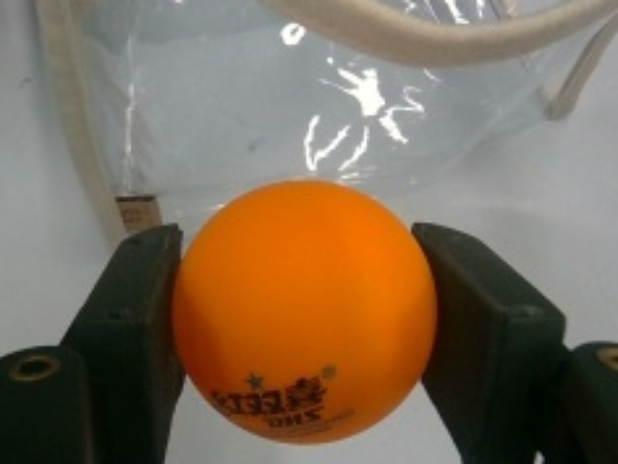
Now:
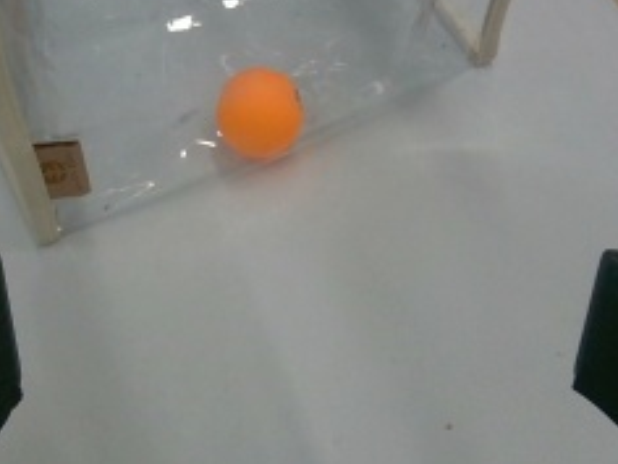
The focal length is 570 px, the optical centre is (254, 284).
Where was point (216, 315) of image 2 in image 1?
hidden
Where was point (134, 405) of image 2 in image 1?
[186, 418]
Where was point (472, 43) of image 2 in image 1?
[551, 98]
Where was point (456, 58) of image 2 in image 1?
[533, 110]
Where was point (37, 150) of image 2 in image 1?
[119, 202]
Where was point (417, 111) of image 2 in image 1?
[482, 163]
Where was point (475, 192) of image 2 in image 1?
[522, 256]
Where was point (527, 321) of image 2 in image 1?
hidden
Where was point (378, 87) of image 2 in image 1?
[446, 135]
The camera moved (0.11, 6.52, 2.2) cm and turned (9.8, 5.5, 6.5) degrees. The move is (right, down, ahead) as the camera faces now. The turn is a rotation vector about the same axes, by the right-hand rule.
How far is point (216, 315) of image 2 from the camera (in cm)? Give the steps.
In image 1: hidden, so can't triangulate
Estimated depth ≈ 24.8 cm
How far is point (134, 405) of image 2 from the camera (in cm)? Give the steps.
In image 1: (186, 418)
Lens distortion: small
With the camera's turn undone = (186, 418) rotated by (-9.8, -5.5, -6.5) degrees = (147, 540)
Disparity in y = 540 - 405 = 135 px
Pixels from centre = 540 - 284 = 256 px
Depth = (focal length · move down - pixels from centre · move ahead) / disparity = (570 · 6.52 - 256 · 2.2) / 135 = (3716.4 - 563.2) / 135 = 3153.2 / 135 = 23.4 cm
